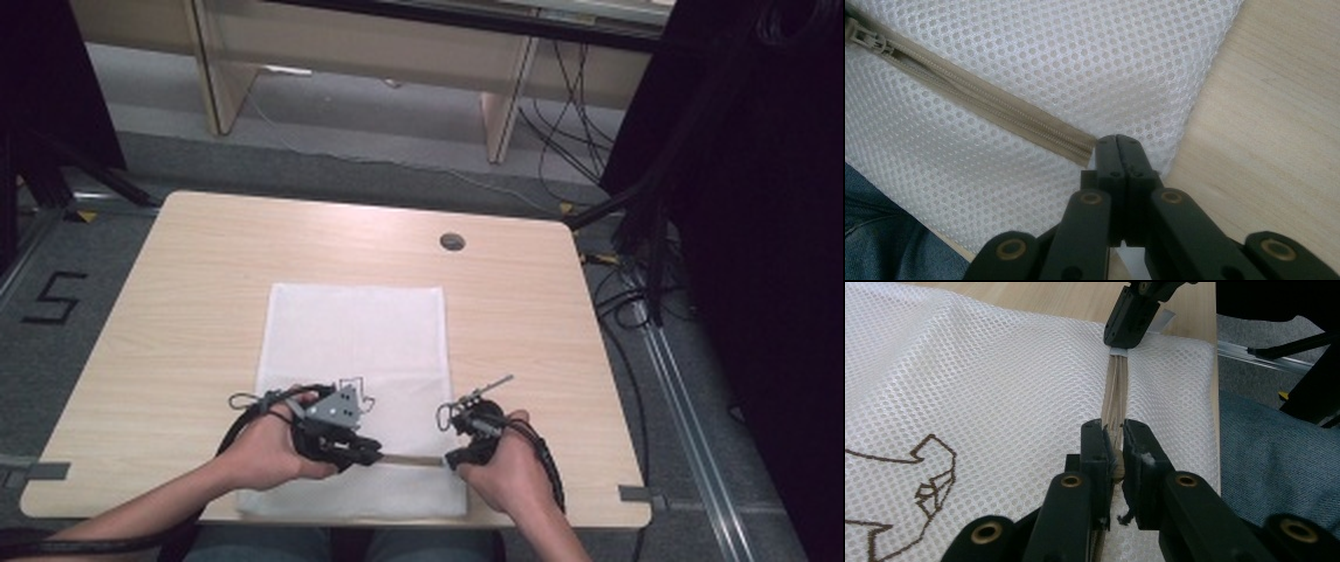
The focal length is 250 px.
Prompt: I need to know which is nearer the camera, point [1164, 75] or point [1109, 143].
Response: point [1109, 143]

Prompt: What's the distance from my viewpoint to the tape at [991, 102]?
Response: 11.8 cm

Prompt: How long would a straight line from the tape at [991, 102] to point [901, 81] be?
Response: 4.8 cm

Prompt: Quick one: depth of point [901, 81]?
Response: 12.2 cm

Prompt: Not the pixel distance, the real one: how far is point [1164, 75] from point [1109, 143]?
Response: 4.4 cm

